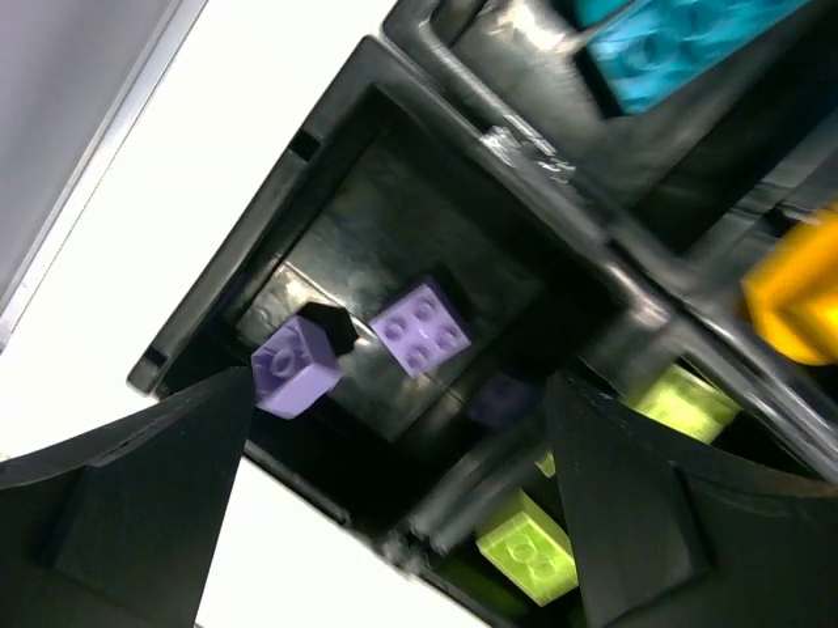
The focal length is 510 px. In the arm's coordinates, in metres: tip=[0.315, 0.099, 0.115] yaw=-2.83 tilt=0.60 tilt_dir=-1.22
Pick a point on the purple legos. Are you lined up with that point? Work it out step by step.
Purple legos: pixel (419, 327)
Going straight down, the gripper lands at: (406, 315)
Gap right in the picture ≈ 0.006 m
Gap up in the picture ≈ -0.005 m
Picture right, in the arm's axes = (cos(yaw), sin(yaw)) = (cos(-2.83), sin(-2.83)) = (-0.952, -0.307)
Picture up, in the arm's axes = (-sin(yaw), cos(yaw)) = (0.307, -0.952)
Move = gap right * picture right + gap up * picture up = 0.006 * (-0.952, -0.307) + (-0.005) * (0.307, -0.952) = (-0.007, 0.003) m
New position = tip + move = (0.315, 0.099) + (-0.007, 0.003) = (0.308, 0.102) m
Distance to move = sqrt((-0.007)^2 + 0.003^2) = 0.008 m
Lined up (within 0.02 m)? 0.008 < 0.02, so yes
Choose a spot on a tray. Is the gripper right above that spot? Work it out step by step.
Tray: pixel (248, 249)
Going straight down, the gripper lands at: (406, 315)
Gap right in the picture ≈ -0.046 m
Gap up in the picture ≈ 0.036 m
Picture right, in the arm's axes = (cos(yaw), sin(yaw)) = (cos(-2.83), sin(-2.83)) = (-0.952, -0.307)
Picture up, in the arm's axes = (-sin(yaw), cos(yaw)) = (0.307, -0.952)
Move = gap right * picture right + gap up * picture up = -0.046 * (-0.952, -0.307) + 0.036 * (0.307, -0.952) = (0.055, -0.020) m
New position = tip + move = (0.315, 0.099) + (0.055, -0.020) = (0.370, 0.079) m
Distance to move = sqrt(0.055^2 + (-0.020)^2) = 0.059 m
Lined up (within 0.02 m)? 0.059 >= 0.02, so no
